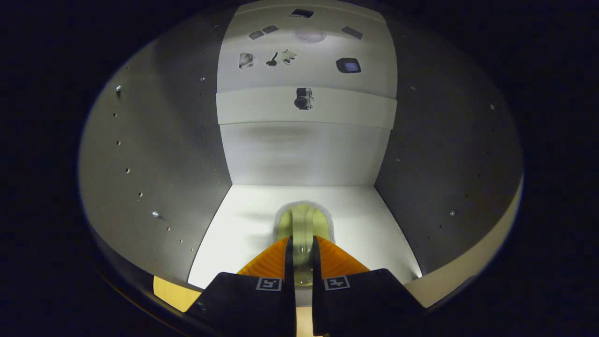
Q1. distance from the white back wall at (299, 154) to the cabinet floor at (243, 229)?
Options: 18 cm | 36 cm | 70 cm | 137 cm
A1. 18 cm

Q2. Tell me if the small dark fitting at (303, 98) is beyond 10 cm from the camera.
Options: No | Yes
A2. Yes

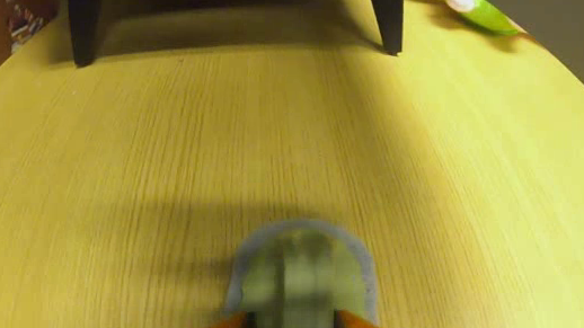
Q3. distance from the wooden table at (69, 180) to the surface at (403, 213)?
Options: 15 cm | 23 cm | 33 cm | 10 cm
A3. 23 cm

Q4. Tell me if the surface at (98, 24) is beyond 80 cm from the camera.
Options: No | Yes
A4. No

